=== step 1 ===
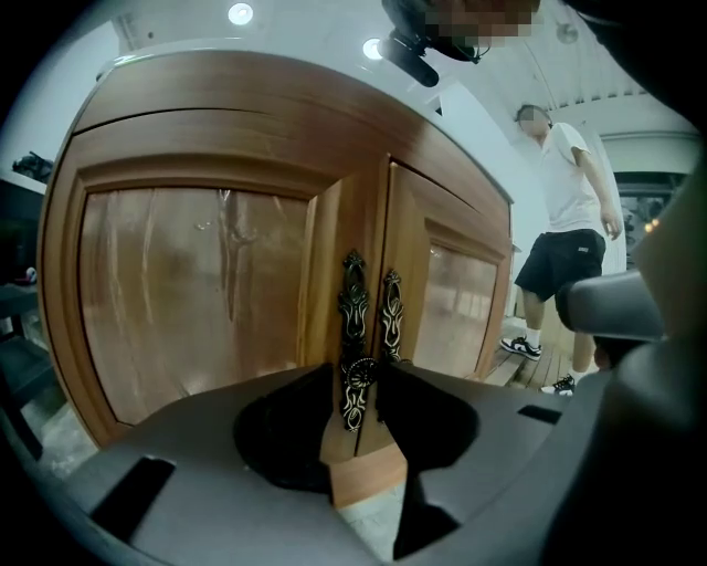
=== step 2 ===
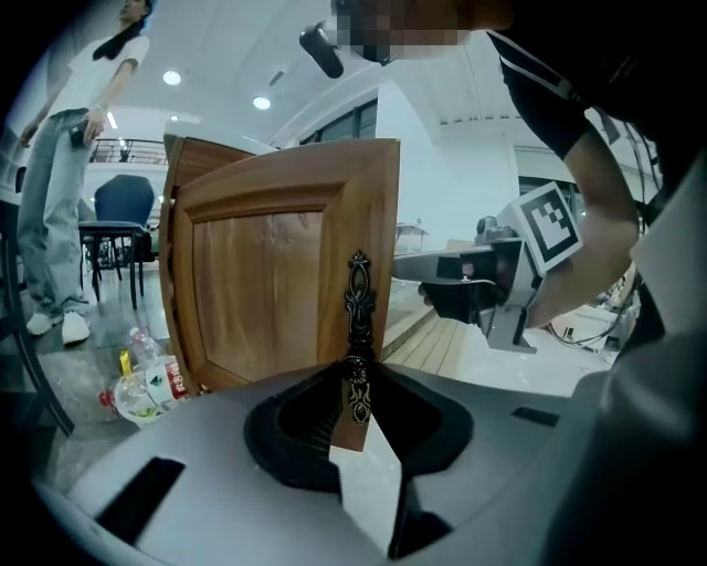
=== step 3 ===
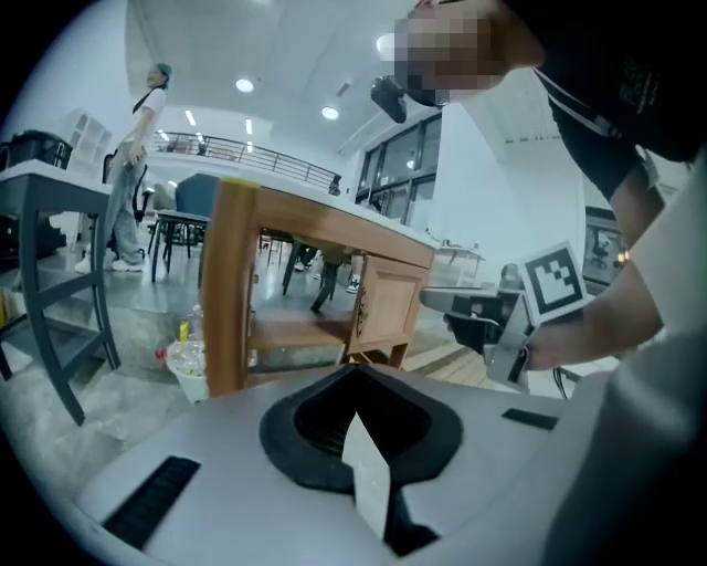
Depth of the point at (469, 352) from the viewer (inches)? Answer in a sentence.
The estimated depth of the point at (469, 352) from the camera is 49.0 in.
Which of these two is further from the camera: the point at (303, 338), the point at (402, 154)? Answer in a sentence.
Out of the point at (303, 338) and the point at (402, 154), the one further from the camera is the point at (402, 154).
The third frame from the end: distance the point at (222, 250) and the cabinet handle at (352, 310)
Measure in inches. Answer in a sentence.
Taking depth into account, the point at (222, 250) and the cabinet handle at (352, 310) are 3.1 in apart.
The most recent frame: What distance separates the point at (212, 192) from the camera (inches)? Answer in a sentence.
Looking through the camera, the point at (212, 192) is about 38.3 in away.
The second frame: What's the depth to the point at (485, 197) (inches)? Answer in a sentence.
The distance from the camera to the point at (485, 197) is 70.7 in.
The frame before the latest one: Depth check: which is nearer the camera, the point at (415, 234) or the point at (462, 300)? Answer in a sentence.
From the camera's viewpoint, the closer of the point at (415, 234) and the point at (462, 300) is the point at (462, 300).
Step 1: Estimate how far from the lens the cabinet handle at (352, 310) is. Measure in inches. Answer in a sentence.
From where the picture was taken, the cabinet handle at (352, 310) is about 3.7 in away.
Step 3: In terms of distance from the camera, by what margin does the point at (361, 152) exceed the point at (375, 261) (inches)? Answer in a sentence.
The point at (361, 152) sits deeper in the scene than the point at (375, 261), by 188.6 in.
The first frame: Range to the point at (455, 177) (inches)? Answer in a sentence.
The image puts the point at (455, 177) at a depth of 4.9 in.
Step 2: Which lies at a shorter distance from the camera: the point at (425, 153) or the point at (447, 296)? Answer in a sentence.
Comparing how far the point at (425, 153) and the point at (447, 296) are from the camera, the nearer is the point at (447, 296).
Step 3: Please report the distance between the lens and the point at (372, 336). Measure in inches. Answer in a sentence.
The z-distance from the camera to the point at (372, 336) is 19.7 in.
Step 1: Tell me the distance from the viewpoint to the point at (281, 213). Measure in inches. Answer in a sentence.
The camera is separated from the point at (281, 213) by 3.5 in.
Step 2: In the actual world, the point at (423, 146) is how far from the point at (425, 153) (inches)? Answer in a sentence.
The distance from the point at (423, 146) to the point at (425, 153) is 5.7 in.
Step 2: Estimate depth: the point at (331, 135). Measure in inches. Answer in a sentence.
The range from the camera to the point at (331, 135) is 157.9 in.
